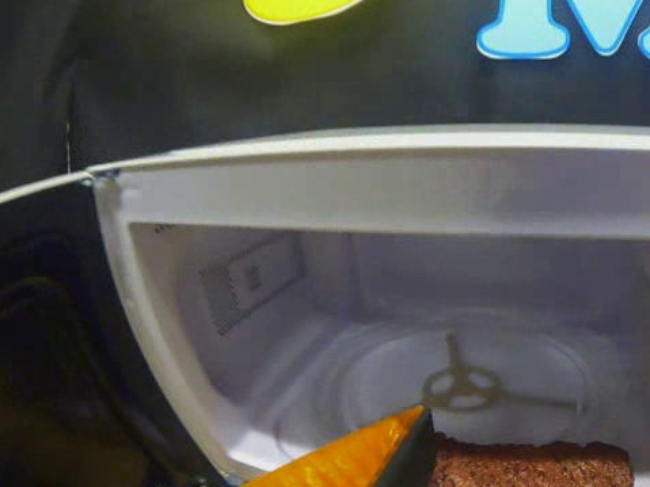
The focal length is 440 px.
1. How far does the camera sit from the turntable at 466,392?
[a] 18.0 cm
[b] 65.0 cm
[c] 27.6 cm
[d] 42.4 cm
c
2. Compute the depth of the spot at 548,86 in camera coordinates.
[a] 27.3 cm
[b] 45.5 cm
b
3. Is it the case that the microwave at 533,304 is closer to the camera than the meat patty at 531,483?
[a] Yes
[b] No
b
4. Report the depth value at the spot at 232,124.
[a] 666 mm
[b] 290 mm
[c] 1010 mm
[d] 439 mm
a
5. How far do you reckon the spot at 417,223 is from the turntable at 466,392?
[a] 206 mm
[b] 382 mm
a
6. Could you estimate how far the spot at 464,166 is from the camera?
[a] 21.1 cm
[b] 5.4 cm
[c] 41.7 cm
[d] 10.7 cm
d
